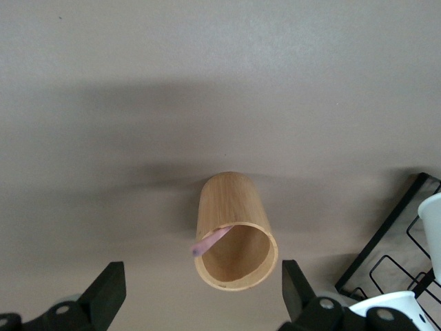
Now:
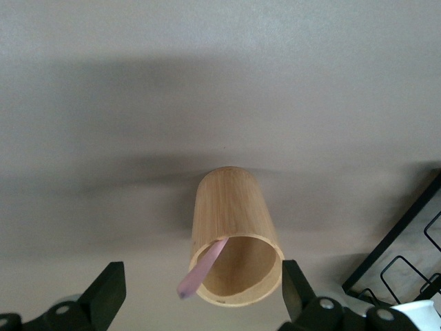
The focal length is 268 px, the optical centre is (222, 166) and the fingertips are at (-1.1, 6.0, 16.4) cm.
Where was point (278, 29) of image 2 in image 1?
[270, 54]
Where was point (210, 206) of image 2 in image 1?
[213, 203]
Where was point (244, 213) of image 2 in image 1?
[242, 207]
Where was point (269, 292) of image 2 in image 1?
[264, 276]
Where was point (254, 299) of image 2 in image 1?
[251, 284]
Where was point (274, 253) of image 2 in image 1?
[268, 241]
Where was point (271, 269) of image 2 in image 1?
[266, 257]
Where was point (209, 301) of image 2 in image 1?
[212, 284]
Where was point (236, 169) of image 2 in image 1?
[236, 174]
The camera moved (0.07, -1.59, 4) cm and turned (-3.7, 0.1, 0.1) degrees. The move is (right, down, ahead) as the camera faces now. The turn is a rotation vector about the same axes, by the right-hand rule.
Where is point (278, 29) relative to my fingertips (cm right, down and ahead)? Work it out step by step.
Match in image 1: (270, 54)
Lens distortion: small
Corrected for the turn = (270, 54) rotated by (3.7, -0.1, -0.1) degrees = (271, 33)
Parallax in x = 271 - 278 = -7 px, too small to triangulate
Depth ~ 25.3 cm
Right of the camera = (x - centre x) * depth / focal length = (278 - 222) * 25.3 / 268 = 5.3 cm
Down from the camera = (y - centre y) * depth / focal length = (29 - 166) * 25.3 / 268 = -12.9 cm
Offset = (right, down, depth) - fingertips = (5.3, -12.9, 25.3) - (-1.1, 6.0, 16.4) = (6.4, -18.9, 8.9) cm
Between the fingers? no
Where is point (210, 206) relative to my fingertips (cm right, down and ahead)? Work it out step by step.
Match in image 1: (213, 203)
Lens distortion: small
Corrected for the turn = (213, 203) rotated by (3.7, -0.1, -0.1) degrees = (213, 186)
Parallax in y = 186 - 206 = -20 px
Pixels from centre = 186 - 166 = 20 px
Depth = (focal length * move down - pixels from centre * move ahead) / parallax = (268 * (-1.59) - 20 * 4) / (-20) = (-426.12 - 80) / (-20) = -506.12 / (-20) = 25.3 cm
Right of the camera = (x - centre x) * depth / focal length = (210 - 222) * 25.3 / 268 = -1.1 cm
Down from the camera = (y - centre y) * depth / focal length = (206 - 166) * 25.3 / 268 = 3.8 cm
Offset = (right, down, depth) - fingertips = (-1.1, 3.8, 25.3) - (-1.1, 6.0, 16.4) = (0.0, -2.2, 8.9) cm
Between the fingers? no
